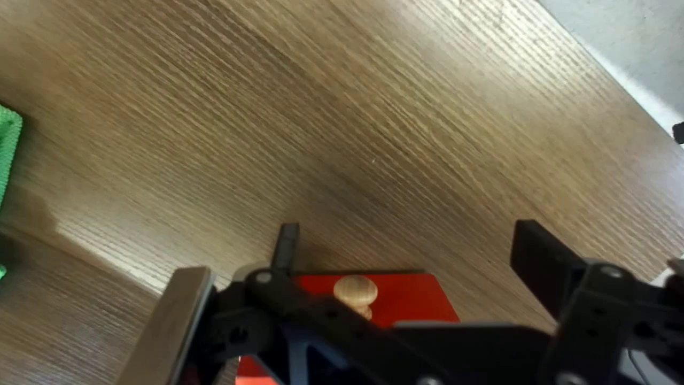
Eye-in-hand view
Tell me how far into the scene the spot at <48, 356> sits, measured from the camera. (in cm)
Approximately 28.2 centimetres.
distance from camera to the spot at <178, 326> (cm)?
Somewhere near 9.3 centimetres.
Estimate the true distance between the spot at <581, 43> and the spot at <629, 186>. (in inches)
Around 3.9 inches.
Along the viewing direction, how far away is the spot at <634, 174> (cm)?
25.2 centimetres.
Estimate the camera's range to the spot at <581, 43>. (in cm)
Looks like 22.5 centimetres.
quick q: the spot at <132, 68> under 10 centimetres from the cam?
No.
